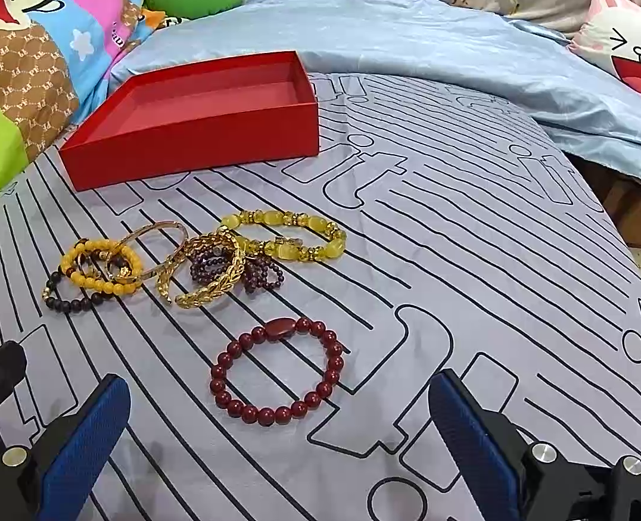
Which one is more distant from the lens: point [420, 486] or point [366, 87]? point [366, 87]
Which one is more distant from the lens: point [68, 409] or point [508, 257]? point [508, 257]
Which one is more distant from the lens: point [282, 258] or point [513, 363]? point [282, 258]
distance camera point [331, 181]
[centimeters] 29.4 centimetres
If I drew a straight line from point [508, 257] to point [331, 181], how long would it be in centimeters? 14.8 centimetres
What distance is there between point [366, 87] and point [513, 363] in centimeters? 41.0 centimetres
